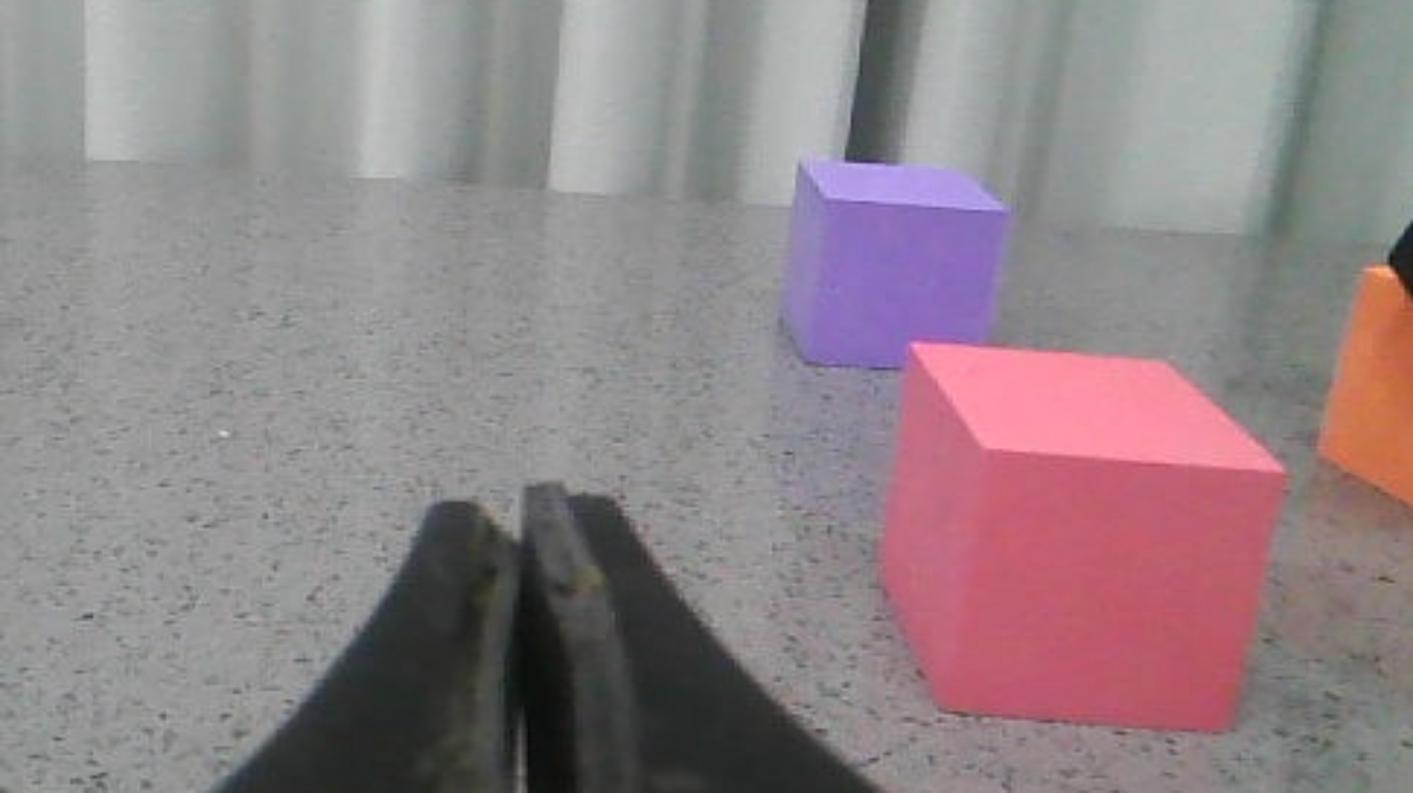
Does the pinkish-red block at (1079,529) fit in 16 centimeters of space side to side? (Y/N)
Y

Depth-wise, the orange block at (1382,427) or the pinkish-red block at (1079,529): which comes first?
pinkish-red block

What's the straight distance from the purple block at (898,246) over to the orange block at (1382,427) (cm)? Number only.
14.7

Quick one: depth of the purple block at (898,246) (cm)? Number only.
47.6

